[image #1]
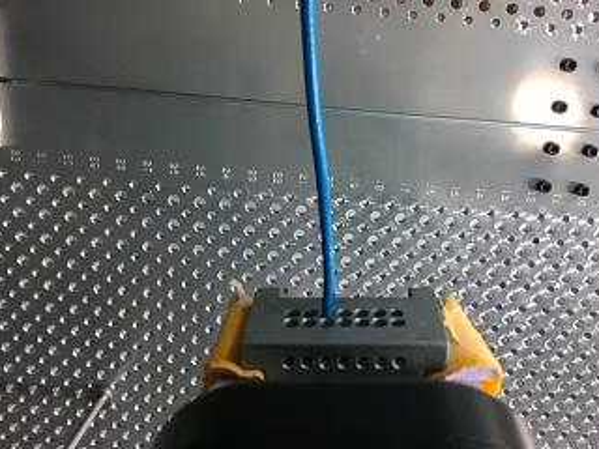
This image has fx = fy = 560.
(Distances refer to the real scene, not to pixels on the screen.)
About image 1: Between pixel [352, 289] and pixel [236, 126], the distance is 16.0 centimetres.
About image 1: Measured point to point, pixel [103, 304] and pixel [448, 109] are 31.8 centimetres apart.
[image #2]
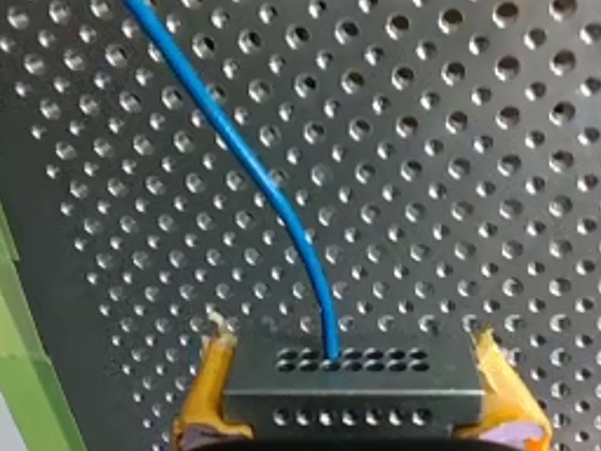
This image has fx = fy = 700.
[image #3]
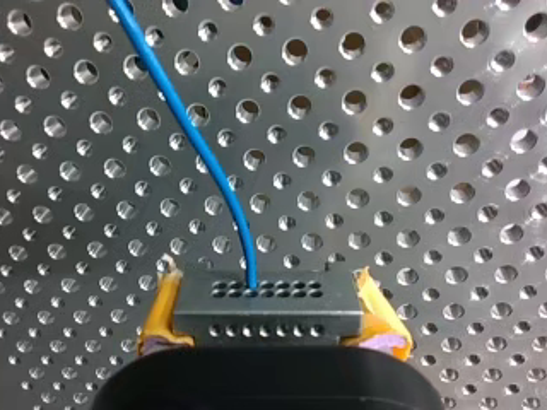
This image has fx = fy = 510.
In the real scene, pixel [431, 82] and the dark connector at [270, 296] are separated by 11.1 centimetres, point to point.
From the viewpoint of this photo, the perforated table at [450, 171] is 20.2 centimetres away.
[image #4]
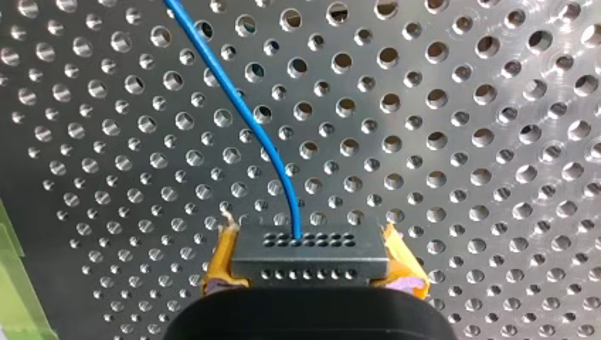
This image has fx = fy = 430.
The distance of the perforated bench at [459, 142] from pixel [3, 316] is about 32.5 centimetres.
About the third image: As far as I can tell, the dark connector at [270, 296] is 11.6 centimetres from the camera.
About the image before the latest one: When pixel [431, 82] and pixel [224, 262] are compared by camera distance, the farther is pixel [224, 262].
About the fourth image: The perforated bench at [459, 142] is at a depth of 19.8 centimetres.
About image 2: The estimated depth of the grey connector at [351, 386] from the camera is 10.8 centimetres.
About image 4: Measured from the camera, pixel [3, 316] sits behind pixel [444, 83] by 11.7 centimetres.
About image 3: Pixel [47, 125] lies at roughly 20.9 centimetres from the camera.
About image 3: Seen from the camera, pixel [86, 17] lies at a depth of 18.7 centimetres.
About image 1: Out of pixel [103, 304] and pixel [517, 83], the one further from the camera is pixel [103, 304].
